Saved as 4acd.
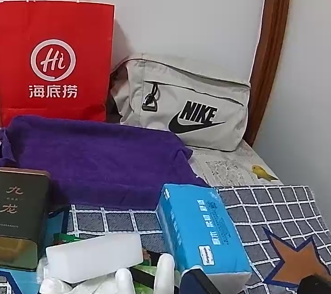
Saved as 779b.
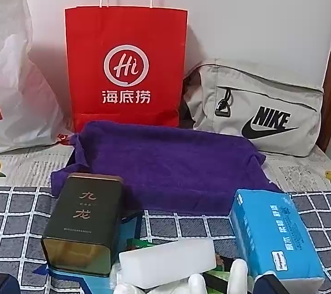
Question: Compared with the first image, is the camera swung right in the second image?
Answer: no

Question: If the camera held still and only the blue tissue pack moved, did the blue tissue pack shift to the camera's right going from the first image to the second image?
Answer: yes

